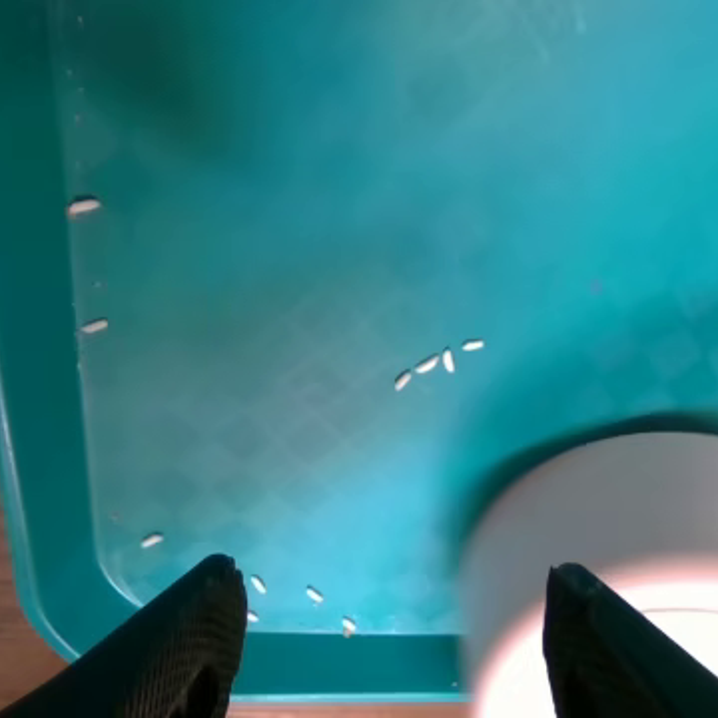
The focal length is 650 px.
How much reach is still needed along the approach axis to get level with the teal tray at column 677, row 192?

The axial distance from the jaws to the teal tray at column 677, row 192 is 76 millimeters.

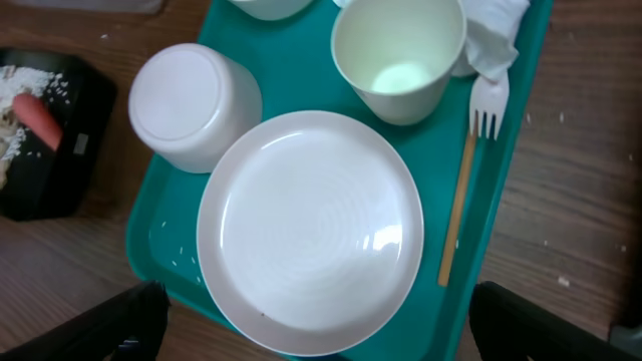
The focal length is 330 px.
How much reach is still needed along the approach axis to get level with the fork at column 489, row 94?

The axial distance from the jaws to the fork at column 489, row 94 is 165 millimeters.

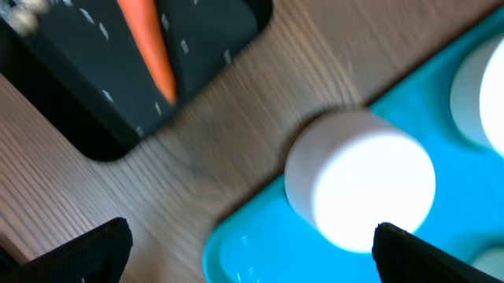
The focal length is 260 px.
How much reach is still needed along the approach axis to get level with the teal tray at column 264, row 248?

The axial distance from the jaws to the teal tray at column 264, row 248 is 108 millimeters.

